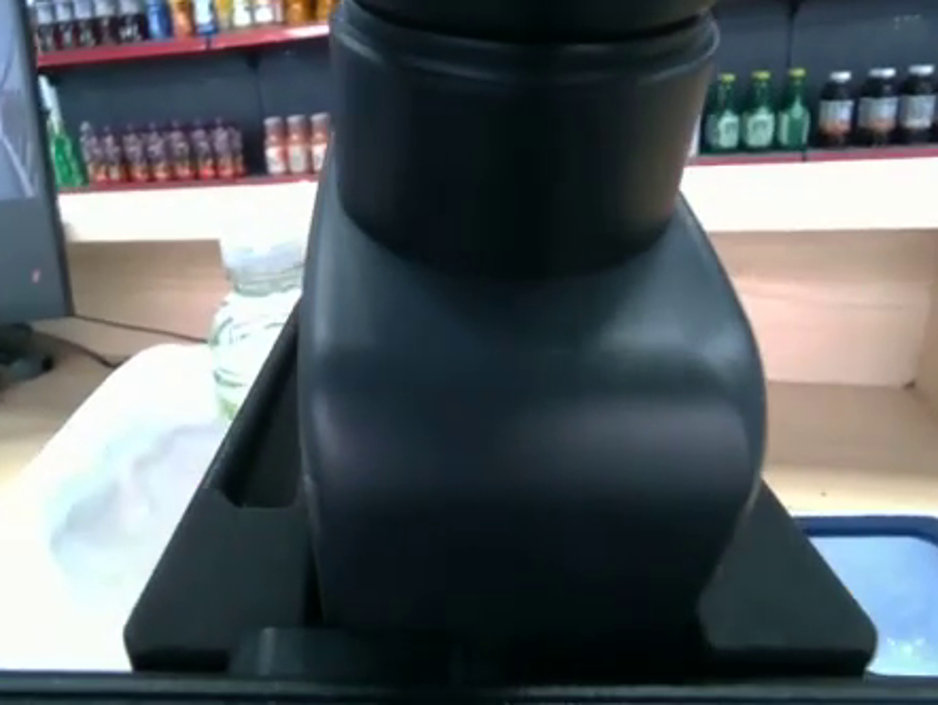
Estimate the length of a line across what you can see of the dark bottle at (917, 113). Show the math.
Actual span ≈ 20.8 cm
Opposite edges: (915, 144), (921, 63)
Span in the image = √((921 - 915)² + (144 - 63)²) = 81 px
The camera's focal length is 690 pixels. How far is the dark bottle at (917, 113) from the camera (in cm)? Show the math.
Distance from the camera = focal length × actual span / span in the image = 690 × 20.8 / 81 = 177.2 cm
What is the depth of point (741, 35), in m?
1.926
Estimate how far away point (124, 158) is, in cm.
215.0
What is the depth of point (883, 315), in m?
0.523
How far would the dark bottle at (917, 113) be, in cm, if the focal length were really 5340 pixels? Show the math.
Distance from the camera = focal length × actual span / span in the image = 5340 × 20.8 / 81 = 1371.3 cm
